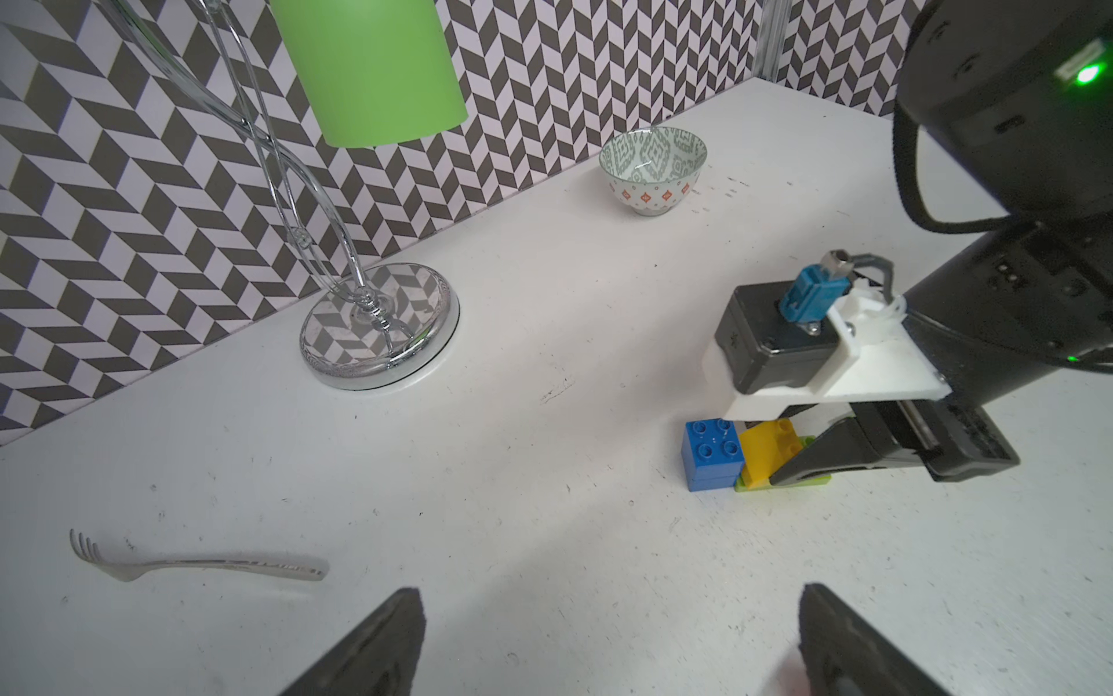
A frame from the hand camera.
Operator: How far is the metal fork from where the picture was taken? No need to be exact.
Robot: 0.26 metres
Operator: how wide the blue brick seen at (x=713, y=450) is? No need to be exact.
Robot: 0.04 metres
